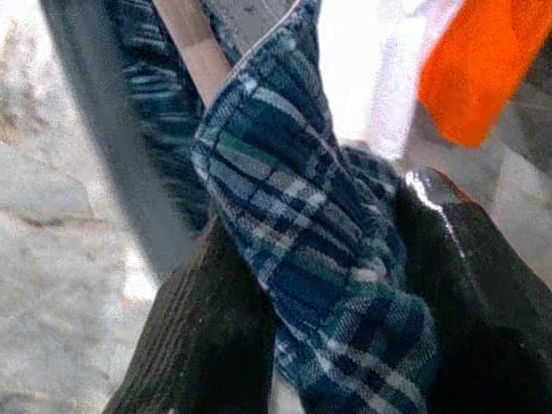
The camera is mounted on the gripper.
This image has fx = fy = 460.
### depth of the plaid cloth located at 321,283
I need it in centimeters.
roughly 6.2cm

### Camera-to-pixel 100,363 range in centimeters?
roughly 78.7cm

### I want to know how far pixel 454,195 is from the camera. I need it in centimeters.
roughly 7.6cm

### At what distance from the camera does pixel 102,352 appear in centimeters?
roughly 79.6cm

